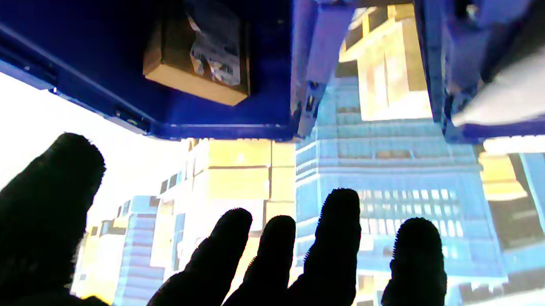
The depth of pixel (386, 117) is 14in.
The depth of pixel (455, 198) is 12in.
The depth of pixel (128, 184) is 15in.
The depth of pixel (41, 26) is 7in.
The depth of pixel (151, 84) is 12in.
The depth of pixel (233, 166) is 14in.
